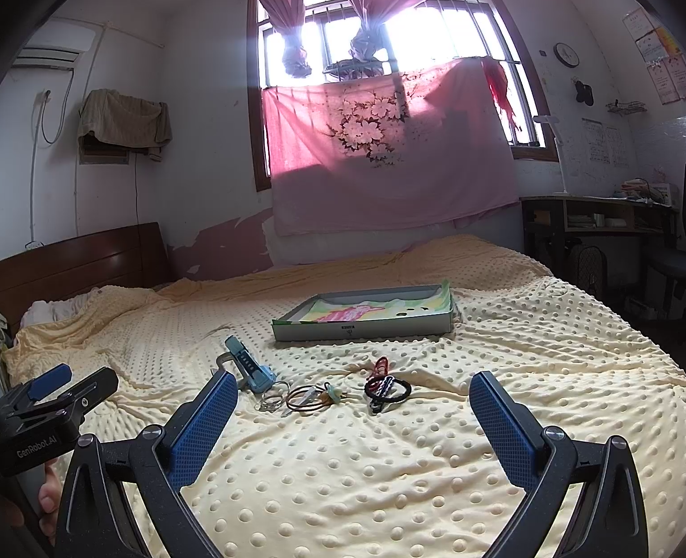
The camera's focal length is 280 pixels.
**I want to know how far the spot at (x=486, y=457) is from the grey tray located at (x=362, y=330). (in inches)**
12.4in

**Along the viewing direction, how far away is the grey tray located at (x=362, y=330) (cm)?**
47.4cm

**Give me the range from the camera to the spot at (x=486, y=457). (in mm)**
179mm

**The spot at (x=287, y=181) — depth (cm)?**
146.6cm

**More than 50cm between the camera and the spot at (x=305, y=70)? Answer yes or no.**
yes

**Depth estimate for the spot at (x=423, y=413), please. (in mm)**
260mm

